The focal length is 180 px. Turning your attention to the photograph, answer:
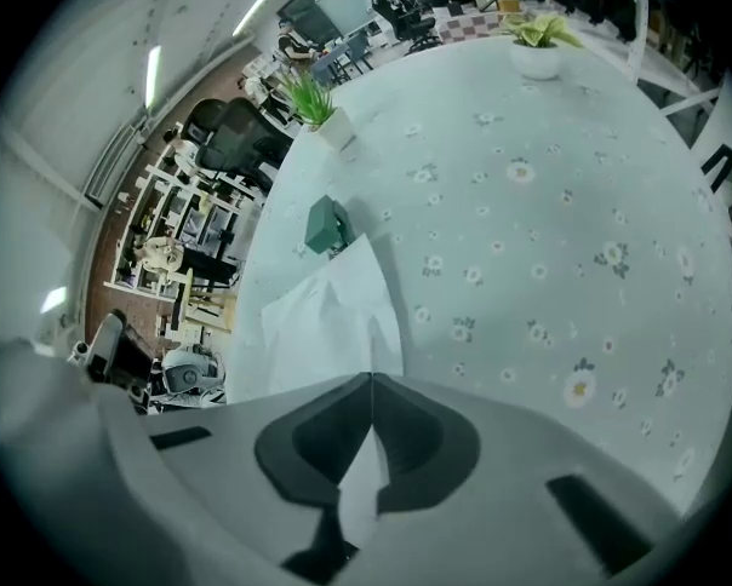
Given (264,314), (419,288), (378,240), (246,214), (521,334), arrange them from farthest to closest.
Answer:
(246,214) → (264,314) → (378,240) → (419,288) → (521,334)

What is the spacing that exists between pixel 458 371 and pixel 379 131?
0.901 feet

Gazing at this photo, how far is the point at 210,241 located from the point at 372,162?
3.987 m

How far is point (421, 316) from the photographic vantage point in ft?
0.396

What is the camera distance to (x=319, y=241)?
13.9 centimetres

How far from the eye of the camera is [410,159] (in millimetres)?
152

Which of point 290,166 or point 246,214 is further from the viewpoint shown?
point 246,214

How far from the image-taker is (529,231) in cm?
9.0

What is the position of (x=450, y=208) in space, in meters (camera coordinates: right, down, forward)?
(0.064, -0.064, 0.122)

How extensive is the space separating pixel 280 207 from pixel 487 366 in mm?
342

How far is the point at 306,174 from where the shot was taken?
0.842 feet

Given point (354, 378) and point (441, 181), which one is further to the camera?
point (441, 181)

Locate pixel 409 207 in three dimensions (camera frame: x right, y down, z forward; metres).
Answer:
(0.036, -0.072, 0.142)

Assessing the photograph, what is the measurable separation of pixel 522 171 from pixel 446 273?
0.336 ft

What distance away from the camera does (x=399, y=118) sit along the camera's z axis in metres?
0.174

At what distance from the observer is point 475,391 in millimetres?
92

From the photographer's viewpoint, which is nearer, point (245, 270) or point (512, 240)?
point (512, 240)

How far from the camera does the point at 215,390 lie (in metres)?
1.621

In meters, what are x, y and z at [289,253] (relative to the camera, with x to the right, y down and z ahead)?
(-0.101, -0.051, 0.226)

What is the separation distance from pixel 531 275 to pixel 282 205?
0.334m

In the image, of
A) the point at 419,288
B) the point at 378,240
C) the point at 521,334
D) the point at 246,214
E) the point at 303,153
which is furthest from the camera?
the point at 246,214

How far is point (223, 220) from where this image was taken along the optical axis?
292.1 cm

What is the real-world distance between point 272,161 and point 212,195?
118.50 inches
